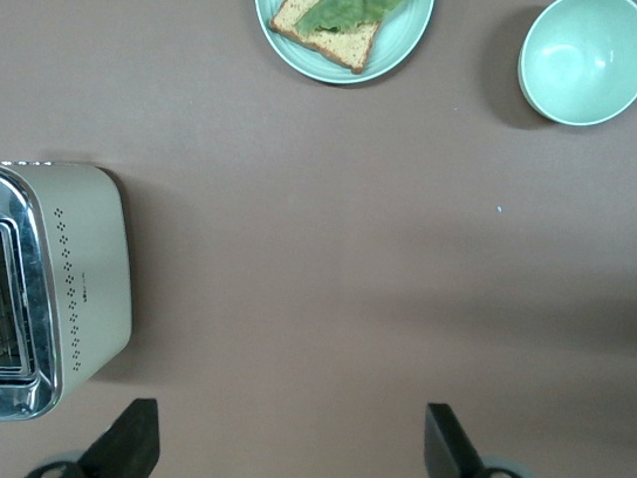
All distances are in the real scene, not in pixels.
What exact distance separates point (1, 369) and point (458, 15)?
2.027 ft

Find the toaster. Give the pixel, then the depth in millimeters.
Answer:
[36, 288], 419 millimeters

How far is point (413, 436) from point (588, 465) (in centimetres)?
24.4

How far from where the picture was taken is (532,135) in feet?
1.791

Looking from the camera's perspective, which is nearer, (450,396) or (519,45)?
(519,45)

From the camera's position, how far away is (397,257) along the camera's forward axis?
0.577 m

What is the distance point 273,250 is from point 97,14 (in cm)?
35.1

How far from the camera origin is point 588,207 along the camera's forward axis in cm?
55.5

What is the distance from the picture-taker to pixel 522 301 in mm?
577

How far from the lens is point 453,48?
1.755 feet

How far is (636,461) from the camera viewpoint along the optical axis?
60.3 cm

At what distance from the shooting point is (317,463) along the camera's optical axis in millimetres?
627

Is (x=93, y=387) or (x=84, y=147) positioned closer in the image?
(x=84, y=147)

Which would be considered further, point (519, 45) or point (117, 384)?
point (117, 384)

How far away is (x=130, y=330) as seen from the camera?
594 millimetres

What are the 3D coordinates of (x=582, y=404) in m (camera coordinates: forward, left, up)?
(0.595, -0.355, -0.223)

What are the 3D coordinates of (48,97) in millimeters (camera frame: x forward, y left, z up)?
(567, 335, 175)

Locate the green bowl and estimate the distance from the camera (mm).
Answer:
[586, 56], 520 mm

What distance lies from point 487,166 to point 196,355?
450 millimetres
